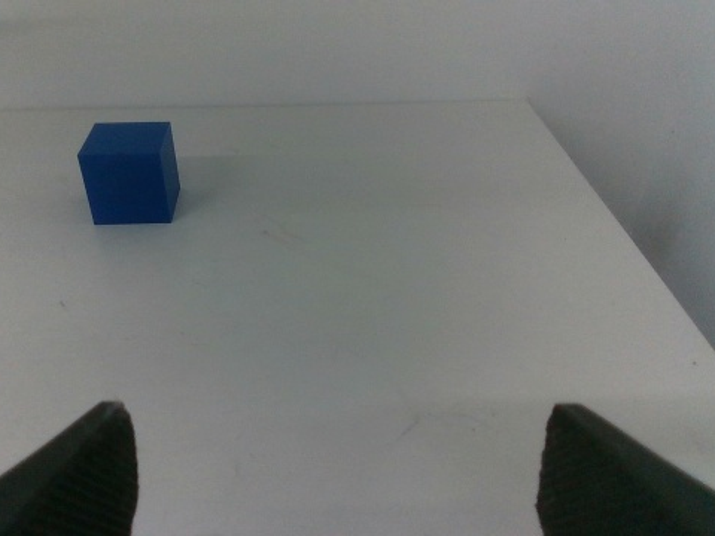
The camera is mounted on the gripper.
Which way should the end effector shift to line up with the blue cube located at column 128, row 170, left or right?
Left
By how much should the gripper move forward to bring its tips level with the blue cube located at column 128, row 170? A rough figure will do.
About 0.33 meters
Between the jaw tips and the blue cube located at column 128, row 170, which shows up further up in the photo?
The blue cube located at column 128, row 170
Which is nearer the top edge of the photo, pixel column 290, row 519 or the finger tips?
The finger tips
